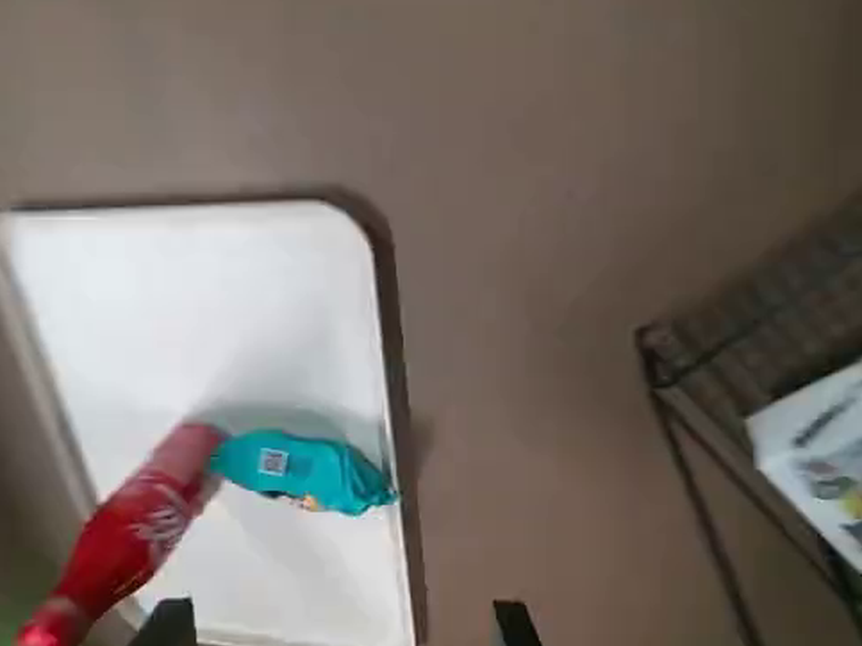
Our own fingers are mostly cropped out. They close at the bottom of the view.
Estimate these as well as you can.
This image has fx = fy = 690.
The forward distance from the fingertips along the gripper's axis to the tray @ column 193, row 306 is 301 millimeters.
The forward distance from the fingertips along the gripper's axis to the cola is 224 millimeters.
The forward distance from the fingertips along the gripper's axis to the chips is 291 millimeters.
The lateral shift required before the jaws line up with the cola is 142 millimeters left.
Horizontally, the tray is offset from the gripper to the left.
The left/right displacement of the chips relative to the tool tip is 45 millimeters left.
